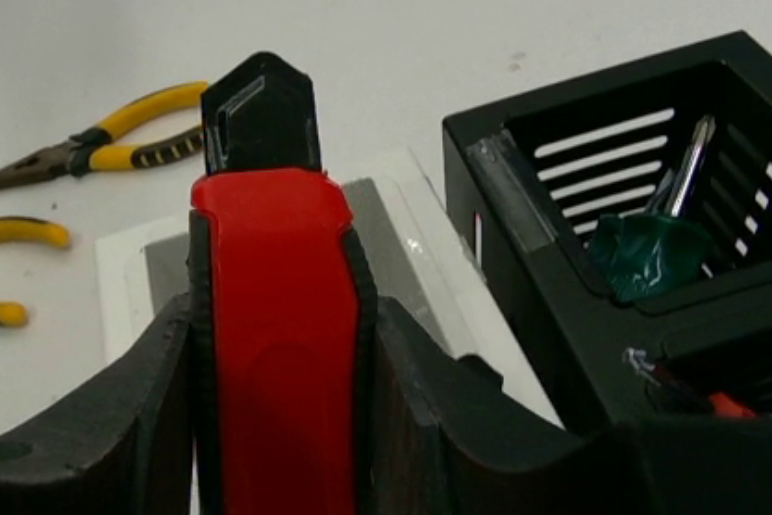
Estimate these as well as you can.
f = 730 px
Input: Pulling the green-handled screwdriver seen at (654, 247) to centre it in the picture: is the leading edge its right or left side?
Output: left
Input: Which side of the red utility knife seen at (269, 251), right or left from the camera's view, can a gripper come in from sideways with no risk of bumping the green-handled screwdriver seen at (654, 247)?
Output: left
Input: Suppose a depth sensor's output is colored so far things are bright and near things are dark. Which of the red utility knife seen at (269, 251) or the green-handled screwdriver seen at (654, 247) shows up darker?
Output: the red utility knife
Input: To bring the camera into contact with one of the red utility knife seen at (269, 251) or the green-handled screwdriver seen at (654, 247), which needs more travel?
Output: the green-handled screwdriver
